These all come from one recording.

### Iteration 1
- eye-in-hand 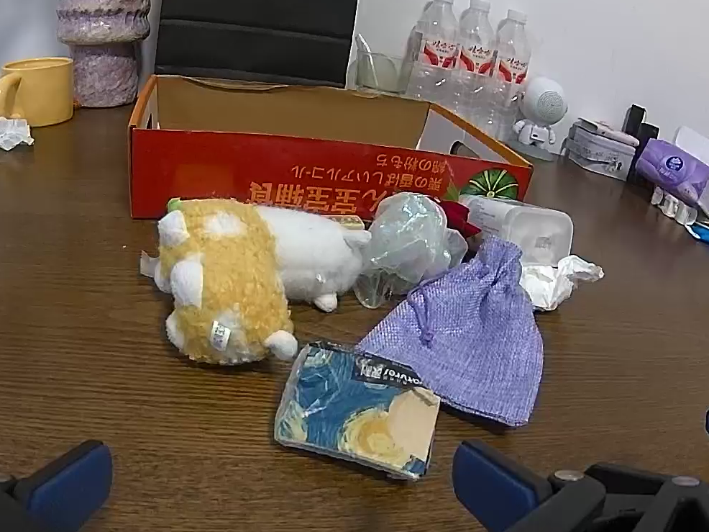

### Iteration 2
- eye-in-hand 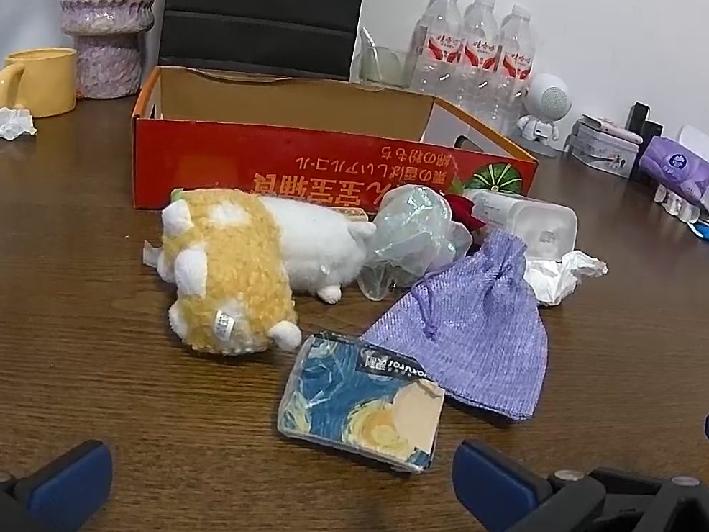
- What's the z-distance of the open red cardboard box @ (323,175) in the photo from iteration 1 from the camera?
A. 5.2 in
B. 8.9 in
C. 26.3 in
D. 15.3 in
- D. 15.3 in
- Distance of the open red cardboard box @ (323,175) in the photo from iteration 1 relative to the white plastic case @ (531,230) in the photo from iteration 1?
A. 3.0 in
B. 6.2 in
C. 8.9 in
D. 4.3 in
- B. 6.2 in
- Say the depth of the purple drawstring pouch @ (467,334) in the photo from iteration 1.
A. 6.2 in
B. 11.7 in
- B. 11.7 in
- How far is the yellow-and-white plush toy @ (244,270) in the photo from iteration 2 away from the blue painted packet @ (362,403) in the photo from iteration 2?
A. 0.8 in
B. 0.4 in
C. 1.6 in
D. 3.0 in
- D. 3.0 in
